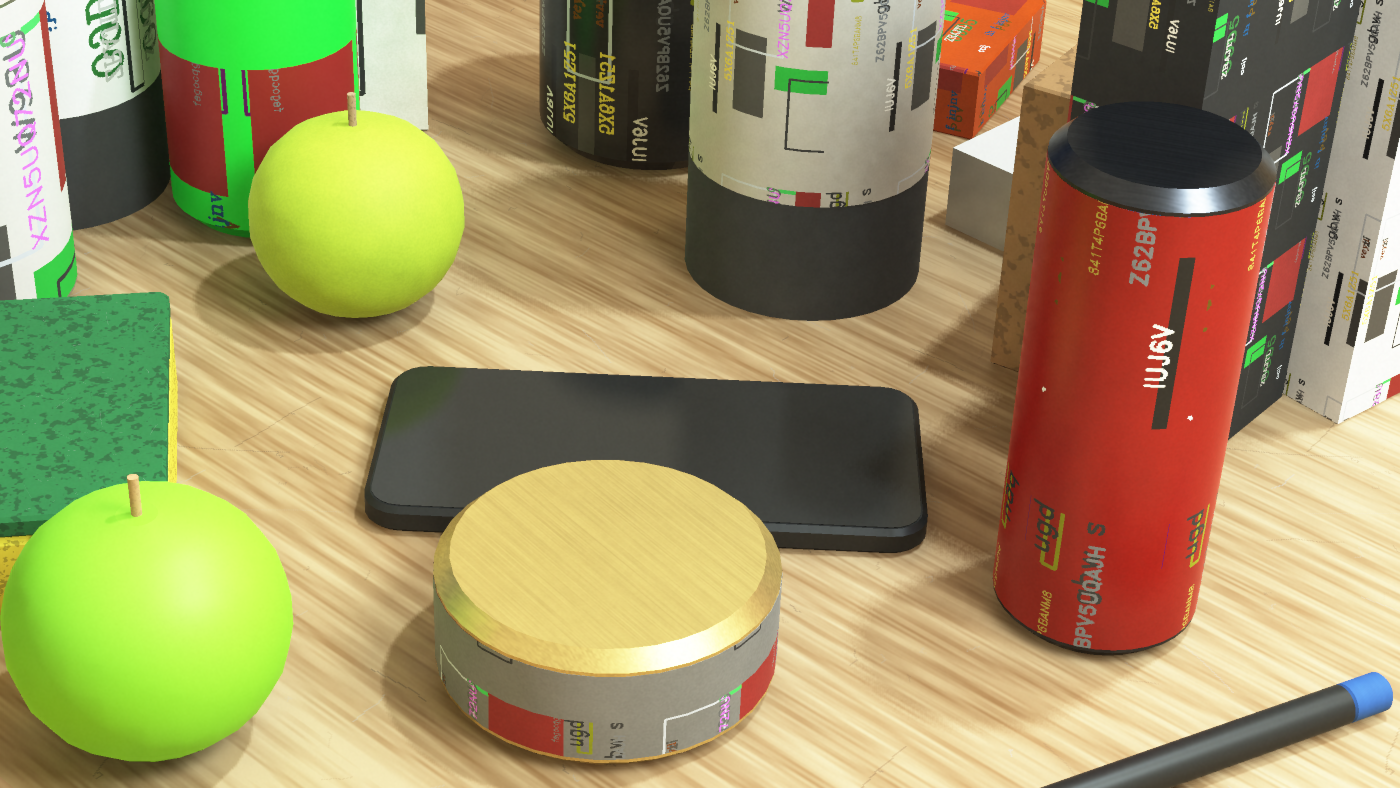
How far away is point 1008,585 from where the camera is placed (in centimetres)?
61.3

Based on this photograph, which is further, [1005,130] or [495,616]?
[1005,130]

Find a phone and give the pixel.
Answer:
[705,429]

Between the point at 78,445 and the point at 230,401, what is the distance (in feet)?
0.272

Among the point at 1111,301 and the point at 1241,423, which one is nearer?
the point at 1111,301

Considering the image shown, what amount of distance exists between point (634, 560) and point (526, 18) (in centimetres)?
40.0

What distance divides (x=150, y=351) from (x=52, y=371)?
0.088 ft

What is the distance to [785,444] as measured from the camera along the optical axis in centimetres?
67.1

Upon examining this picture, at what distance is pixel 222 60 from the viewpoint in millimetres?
736

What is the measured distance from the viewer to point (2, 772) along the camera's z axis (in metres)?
0.559

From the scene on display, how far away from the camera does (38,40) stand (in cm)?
68.7

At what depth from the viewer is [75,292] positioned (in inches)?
29.25

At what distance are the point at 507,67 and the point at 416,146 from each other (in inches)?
7.25

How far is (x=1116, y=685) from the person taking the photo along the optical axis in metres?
0.600

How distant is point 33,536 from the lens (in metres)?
0.551

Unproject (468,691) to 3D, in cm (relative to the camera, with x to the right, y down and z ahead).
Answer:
(-5.5, 7.1, 57.0)

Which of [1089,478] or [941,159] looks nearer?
[1089,478]

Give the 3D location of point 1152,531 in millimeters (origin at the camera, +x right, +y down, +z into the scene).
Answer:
(111, 34, 585)
